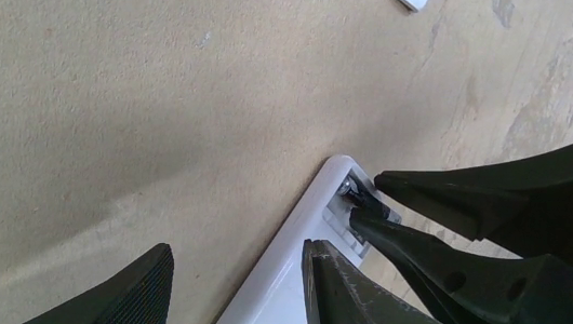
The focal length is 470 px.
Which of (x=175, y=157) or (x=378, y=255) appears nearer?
(x=175, y=157)

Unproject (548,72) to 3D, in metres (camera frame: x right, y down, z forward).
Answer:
(0.216, -0.074, 0.391)

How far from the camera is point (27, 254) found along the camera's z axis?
144mm

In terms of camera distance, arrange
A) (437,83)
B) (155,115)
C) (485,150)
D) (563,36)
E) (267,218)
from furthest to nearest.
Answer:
(563,36) > (485,150) > (437,83) > (267,218) > (155,115)

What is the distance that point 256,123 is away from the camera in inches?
7.66

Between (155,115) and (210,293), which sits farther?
(210,293)

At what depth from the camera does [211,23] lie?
0.169m

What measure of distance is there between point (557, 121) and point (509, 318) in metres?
0.371

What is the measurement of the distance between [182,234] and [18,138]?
0.071m

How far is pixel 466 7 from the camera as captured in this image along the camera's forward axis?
28.1 centimetres

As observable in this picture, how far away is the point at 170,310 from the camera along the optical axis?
18.8 centimetres

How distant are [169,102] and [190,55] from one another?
0.060 ft

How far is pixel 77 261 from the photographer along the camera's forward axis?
156 mm

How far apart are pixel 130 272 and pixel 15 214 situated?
0.055 meters

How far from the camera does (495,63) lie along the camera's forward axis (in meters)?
0.323

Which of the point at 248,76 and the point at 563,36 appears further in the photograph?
the point at 563,36

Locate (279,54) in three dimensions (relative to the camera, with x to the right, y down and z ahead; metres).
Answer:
(-0.003, -0.045, 0.194)

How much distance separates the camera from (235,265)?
0.207m

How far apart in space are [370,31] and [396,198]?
0.082m

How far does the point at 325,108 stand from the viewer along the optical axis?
0.220 meters

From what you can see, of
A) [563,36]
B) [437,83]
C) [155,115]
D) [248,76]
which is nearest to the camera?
[155,115]

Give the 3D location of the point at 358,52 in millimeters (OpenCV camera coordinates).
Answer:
(34, -53, 226)

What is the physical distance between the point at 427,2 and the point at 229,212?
0.157 metres
